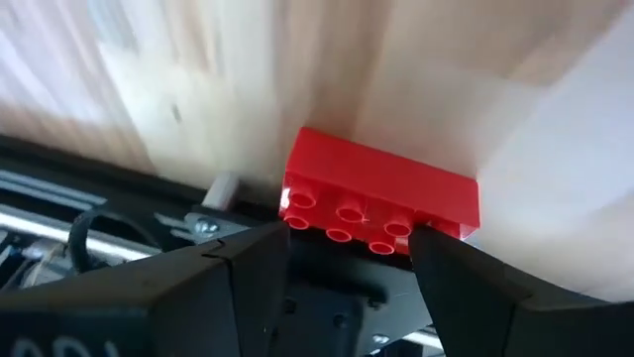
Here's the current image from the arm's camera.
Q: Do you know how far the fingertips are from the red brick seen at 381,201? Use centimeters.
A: About 2.0 centimeters straight-line.
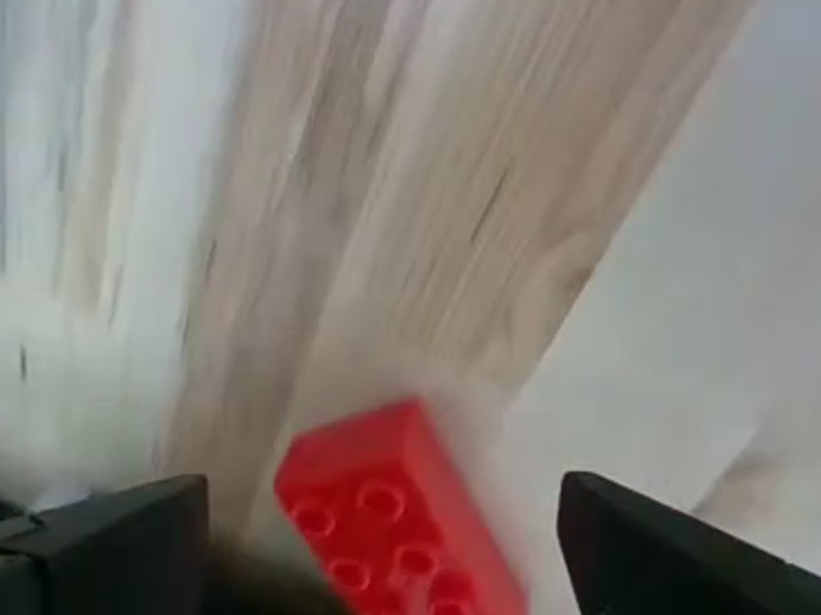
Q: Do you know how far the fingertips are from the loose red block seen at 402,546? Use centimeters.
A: About 3.9 centimeters straight-line.
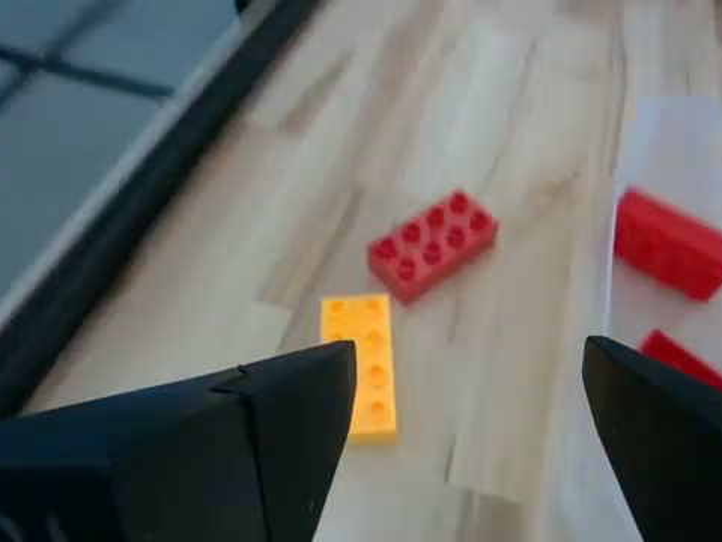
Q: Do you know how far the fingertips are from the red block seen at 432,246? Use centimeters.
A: About 14.5 centimeters straight-line.
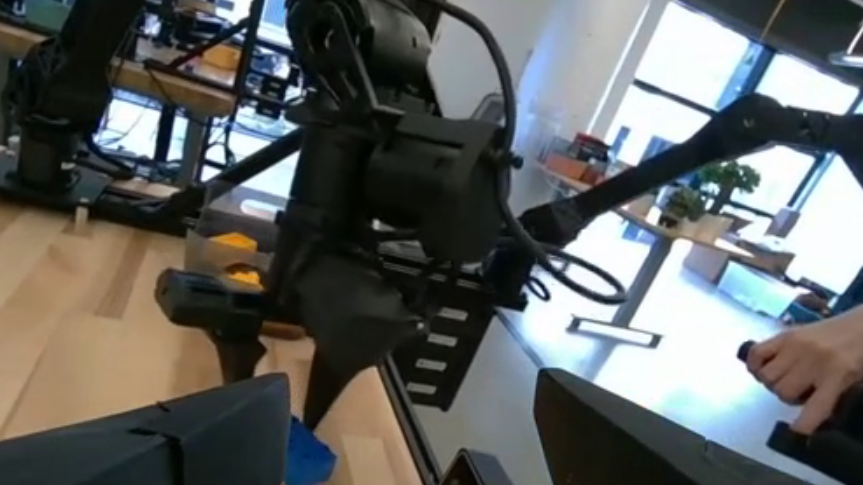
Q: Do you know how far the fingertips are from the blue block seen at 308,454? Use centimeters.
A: About 29.1 centimeters straight-line.
